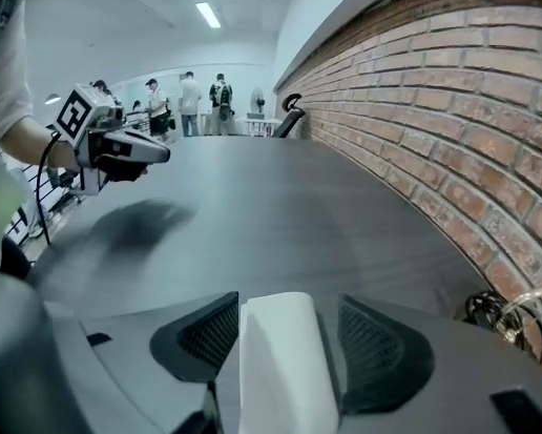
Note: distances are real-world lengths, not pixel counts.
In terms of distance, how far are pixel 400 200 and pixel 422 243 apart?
17.1 cm

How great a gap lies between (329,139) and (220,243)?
881 millimetres

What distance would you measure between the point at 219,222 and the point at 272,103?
15.557ft

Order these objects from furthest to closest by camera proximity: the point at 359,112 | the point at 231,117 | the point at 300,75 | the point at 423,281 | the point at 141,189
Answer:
the point at 231,117, the point at 300,75, the point at 359,112, the point at 141,189, the point at 423,281

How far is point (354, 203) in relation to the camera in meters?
0.297

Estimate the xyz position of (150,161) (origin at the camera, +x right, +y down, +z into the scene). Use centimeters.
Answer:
(-18.6, -8.5, 21.0)

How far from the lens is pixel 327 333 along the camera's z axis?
0.377 feet

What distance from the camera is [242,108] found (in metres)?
3.877

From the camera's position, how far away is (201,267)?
16.8 centimetres

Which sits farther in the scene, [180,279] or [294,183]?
[294,183]

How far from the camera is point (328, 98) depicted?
796 millimetres

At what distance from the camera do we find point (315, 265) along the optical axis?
175mm

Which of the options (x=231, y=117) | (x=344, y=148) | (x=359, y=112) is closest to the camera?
(x=359, y=112)

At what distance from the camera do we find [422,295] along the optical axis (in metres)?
0.130

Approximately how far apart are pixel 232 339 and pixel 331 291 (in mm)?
110

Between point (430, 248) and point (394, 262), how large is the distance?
4.20 inches

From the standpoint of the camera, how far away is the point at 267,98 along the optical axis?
12.234ft

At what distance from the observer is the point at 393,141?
1.216 ft

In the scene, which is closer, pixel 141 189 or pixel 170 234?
pixel 170 234

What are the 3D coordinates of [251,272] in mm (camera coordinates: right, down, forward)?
(-22, 60, 166)

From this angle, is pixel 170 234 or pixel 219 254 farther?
pixel 170 234

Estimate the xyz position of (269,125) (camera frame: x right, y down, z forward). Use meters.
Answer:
(-0.040, -1.249, 2.002)

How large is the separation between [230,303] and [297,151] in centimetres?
63.4
